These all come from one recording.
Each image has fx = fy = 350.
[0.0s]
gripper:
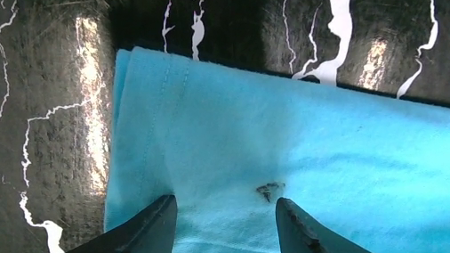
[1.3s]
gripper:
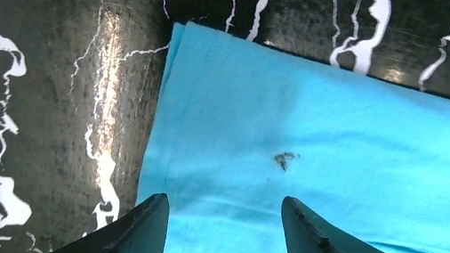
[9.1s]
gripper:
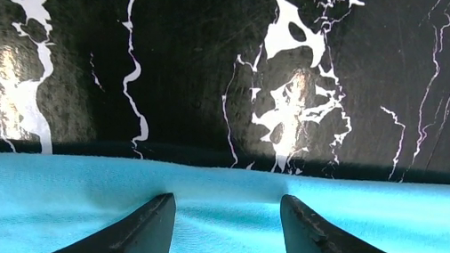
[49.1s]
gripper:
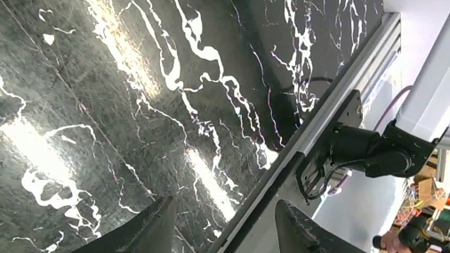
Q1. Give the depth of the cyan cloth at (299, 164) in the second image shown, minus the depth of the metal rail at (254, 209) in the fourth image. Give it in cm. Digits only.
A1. -25.9

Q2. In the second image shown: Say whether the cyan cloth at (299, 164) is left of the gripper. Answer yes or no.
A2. no

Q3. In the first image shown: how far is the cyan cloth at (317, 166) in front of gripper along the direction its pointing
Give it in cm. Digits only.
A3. 1.5

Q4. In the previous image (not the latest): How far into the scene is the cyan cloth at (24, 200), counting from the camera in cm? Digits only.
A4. 13.1

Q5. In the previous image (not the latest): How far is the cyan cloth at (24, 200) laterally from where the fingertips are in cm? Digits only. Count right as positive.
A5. -7.6

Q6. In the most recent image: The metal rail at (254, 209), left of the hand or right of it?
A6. right

